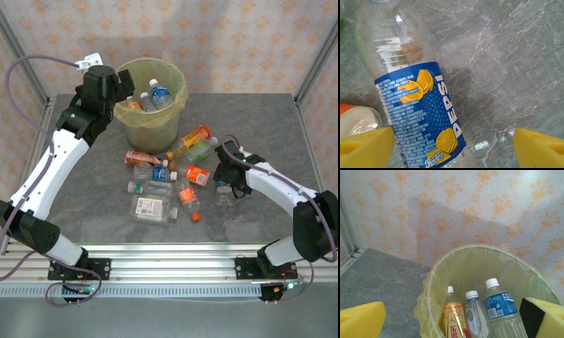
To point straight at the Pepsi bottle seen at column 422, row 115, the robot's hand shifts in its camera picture up.
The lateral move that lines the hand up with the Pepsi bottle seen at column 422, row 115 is two centimetres left.
